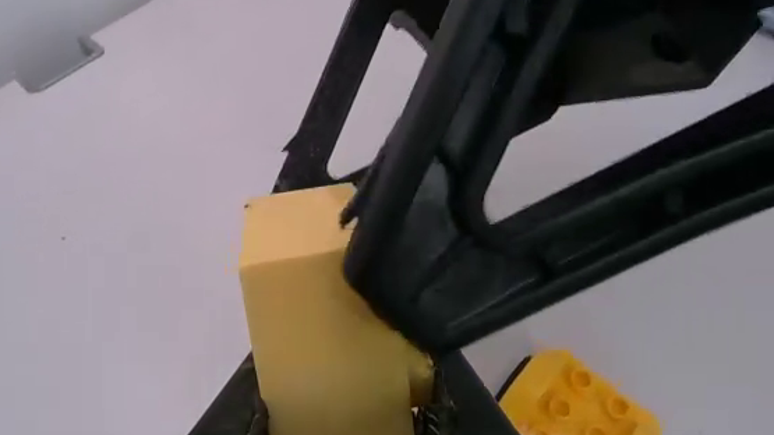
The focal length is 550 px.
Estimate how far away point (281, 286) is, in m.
0.062
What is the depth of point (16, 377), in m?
0.272
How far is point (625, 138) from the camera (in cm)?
33.4
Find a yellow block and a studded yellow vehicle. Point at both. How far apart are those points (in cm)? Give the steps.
Yellow block: at (329, 357), depth ~ 6.4 cm
Studded yellow vehicle: at (580, 428), depth ~ 21.6 cm
Offset across the image ~ 12.8 cm
Depth offset = 21.6 - 6.4 = 15.2 cm
Total distance = sqrt(offset across the image**2 + depth offset**2) = sqrt(12.8**2 + 15.2**2) = 19.9 cm
